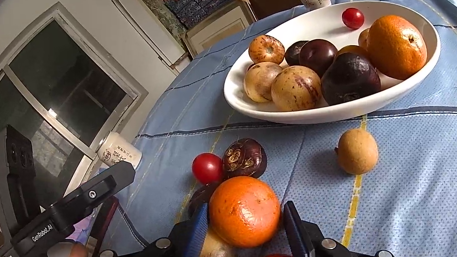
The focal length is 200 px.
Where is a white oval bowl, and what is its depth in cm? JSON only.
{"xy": [323, 23], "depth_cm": 24.0}
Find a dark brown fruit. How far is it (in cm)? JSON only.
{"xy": [244, 158], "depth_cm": 15.3}
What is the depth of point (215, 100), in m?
0.302
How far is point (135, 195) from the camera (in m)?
0.285
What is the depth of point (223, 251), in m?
0.115
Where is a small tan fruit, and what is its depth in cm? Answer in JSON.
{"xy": [357, 150], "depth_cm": 10.1}
